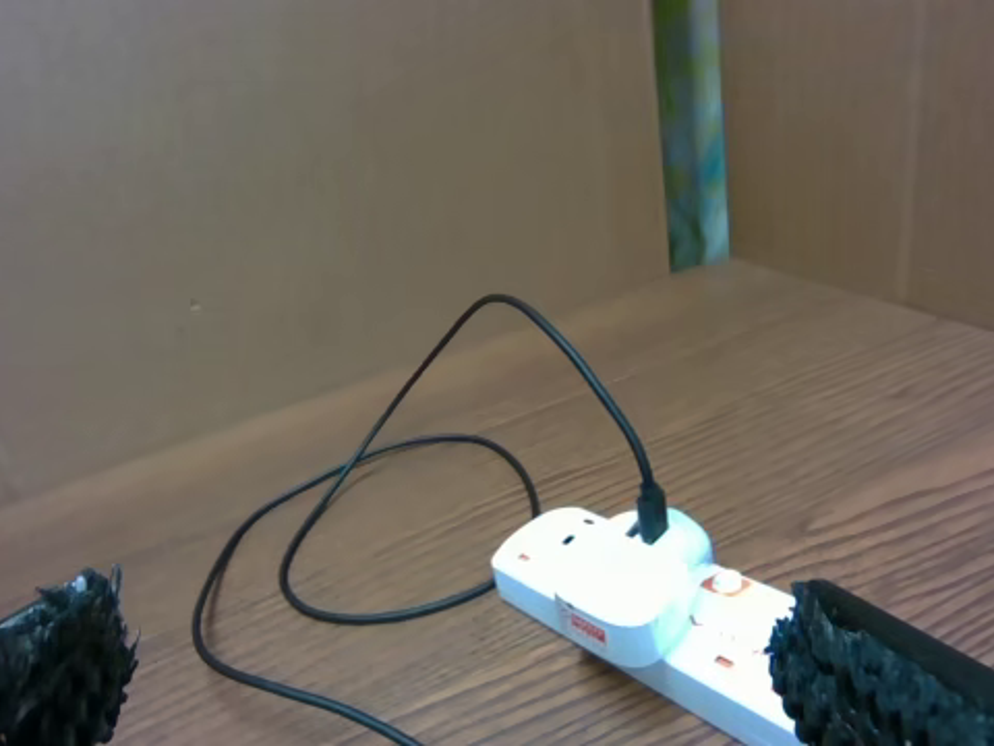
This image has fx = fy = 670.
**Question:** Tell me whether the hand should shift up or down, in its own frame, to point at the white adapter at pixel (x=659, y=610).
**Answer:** down

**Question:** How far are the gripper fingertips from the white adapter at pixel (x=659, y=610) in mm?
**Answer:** 199 mm

